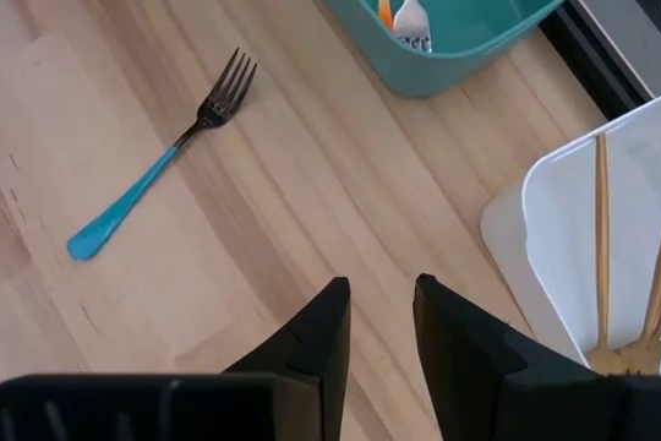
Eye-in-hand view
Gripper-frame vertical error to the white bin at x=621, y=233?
It's 4.6 cm down.
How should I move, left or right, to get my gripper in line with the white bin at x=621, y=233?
For the white bin at x=621, y=233, it's right.
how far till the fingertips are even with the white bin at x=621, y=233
It's 15.2 cm.
